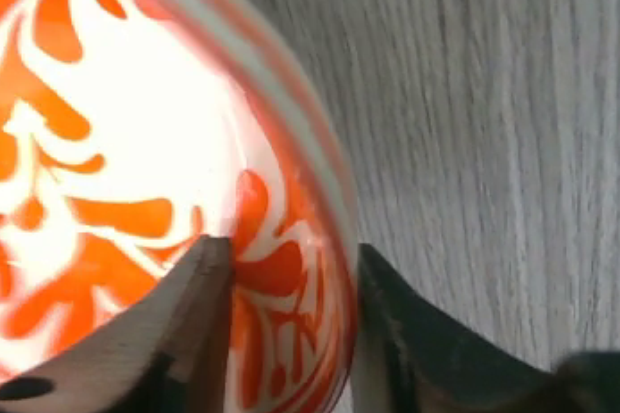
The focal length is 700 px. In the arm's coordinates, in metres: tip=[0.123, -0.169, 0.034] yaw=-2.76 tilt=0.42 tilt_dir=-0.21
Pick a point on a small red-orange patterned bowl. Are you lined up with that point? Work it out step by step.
Small red-orange patterned bowl: pixel (0, 99)
Spot straight below the gripper: (286, 250)
Offset right in the picture ≈ -0.064 m
Offset up in the picture ≈ 0.026 m
Picture right, in the arm's axes = (cos(yaw), sin(yaw)) = (cos(-2.76), sin(-2.76)) = (-0.928, -0.372)
Picture up, in the arm's axes = (-sin(yaw), cos(yaw)) = (0.372, -0.928)
Move = offset right × picture right + offset up × picture up = -0.064 × (-0.928, -0.372) + 0.026 × (0.372, -0.928) = (0.069, 0.000) m
New position = tip + move = (0.123, -0.169) + (0.069, 0.000) = (0.192, -0.169) m
Length of the move = √(0.069² + 0.000²) = 0.069 m
Lined up (within 0.02 m)? 0.069 ≥ 0.02, so no
